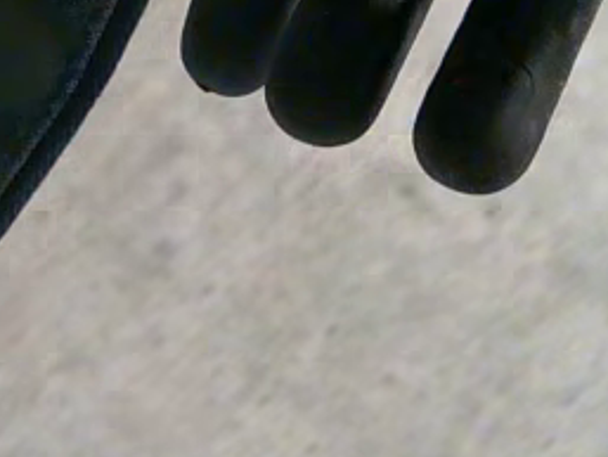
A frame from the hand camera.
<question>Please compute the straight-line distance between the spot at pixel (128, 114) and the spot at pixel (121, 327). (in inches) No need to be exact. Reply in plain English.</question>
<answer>About 7 inches apart.</answer>
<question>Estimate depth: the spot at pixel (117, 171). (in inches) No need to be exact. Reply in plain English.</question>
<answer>I'd estimate 29 inches.</answer>
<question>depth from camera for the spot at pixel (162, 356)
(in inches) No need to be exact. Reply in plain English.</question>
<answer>29 inches or so.</answer>
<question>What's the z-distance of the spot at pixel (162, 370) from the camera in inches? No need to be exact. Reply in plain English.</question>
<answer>Roughly 29 inches.</answer>
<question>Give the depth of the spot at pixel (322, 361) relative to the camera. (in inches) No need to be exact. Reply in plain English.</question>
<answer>Around 29 inches.</answer>
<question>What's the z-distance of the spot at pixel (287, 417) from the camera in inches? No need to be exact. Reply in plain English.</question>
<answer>Maybe 29 inches.</answer>
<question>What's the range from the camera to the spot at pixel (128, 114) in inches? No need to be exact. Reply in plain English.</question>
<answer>The spot at pixel (128, 114) sits about 29 inches away.</answer>
